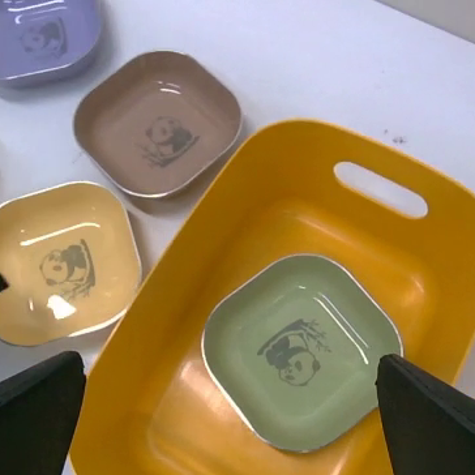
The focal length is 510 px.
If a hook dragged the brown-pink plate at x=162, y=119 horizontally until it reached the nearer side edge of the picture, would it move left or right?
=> left
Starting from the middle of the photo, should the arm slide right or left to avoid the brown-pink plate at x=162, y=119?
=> right
